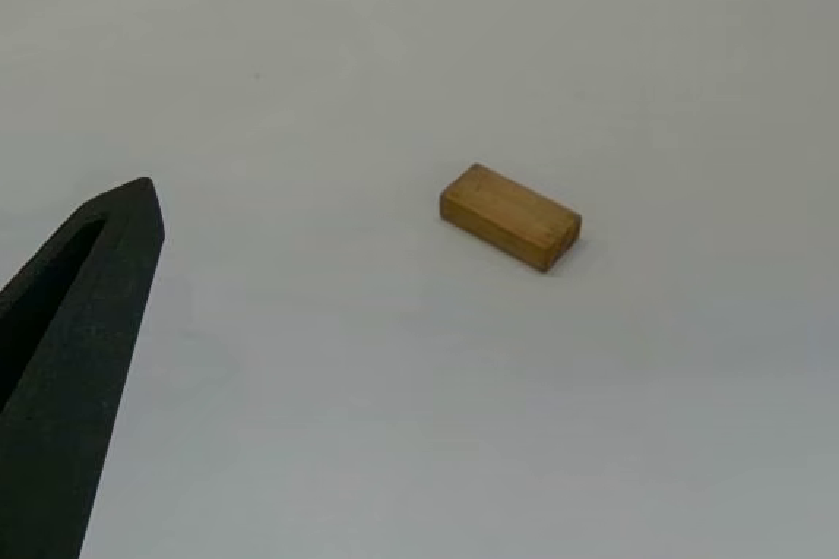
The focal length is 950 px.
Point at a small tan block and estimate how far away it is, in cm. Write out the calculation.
Position in the image: (494, 207)
Opposite edges: (447, 186), (569, 247)
Size in pixels = √((569 - 447)² + (247 - 186)²) = 136 px
True size ≈ 6.4 cm
Depth = focal length × true size / size in pixels = 950 × 6.4 / 136 = 44.7 cm
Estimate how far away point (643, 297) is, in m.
0.41
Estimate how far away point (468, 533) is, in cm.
33.2
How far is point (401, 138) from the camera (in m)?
0.50
